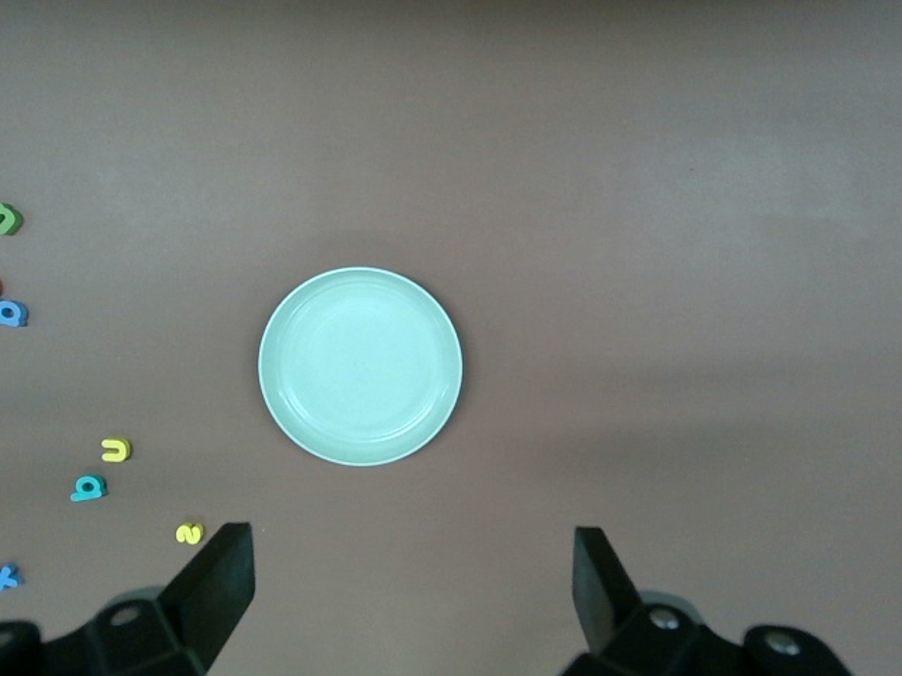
**Question:** Would you say the blue plate is wider than 41 cm? Reply YES or NO.
**Answer:** NO

**Question:** i need the depth for the blue plate
In cm, please. Number only.
**Answer:** 55.4

